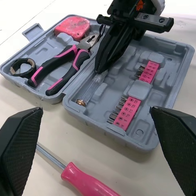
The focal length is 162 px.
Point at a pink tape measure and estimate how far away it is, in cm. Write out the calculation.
Position in the image: (71, 27)
Endpoints: (59, 24), (89, 31)
Apparent span = sqrt((89 - 59)**2 + (31 - 24)**2) = 31 px
True span ~ 6.3 cm
Depth = focal length * true span / apparent span = 162 * 6.3 / 31 = 32.9 cm
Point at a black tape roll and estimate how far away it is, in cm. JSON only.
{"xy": [21, 67], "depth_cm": 26.5}
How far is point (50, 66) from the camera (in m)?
0.253
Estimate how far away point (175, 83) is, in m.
0.203
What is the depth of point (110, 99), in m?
0.212
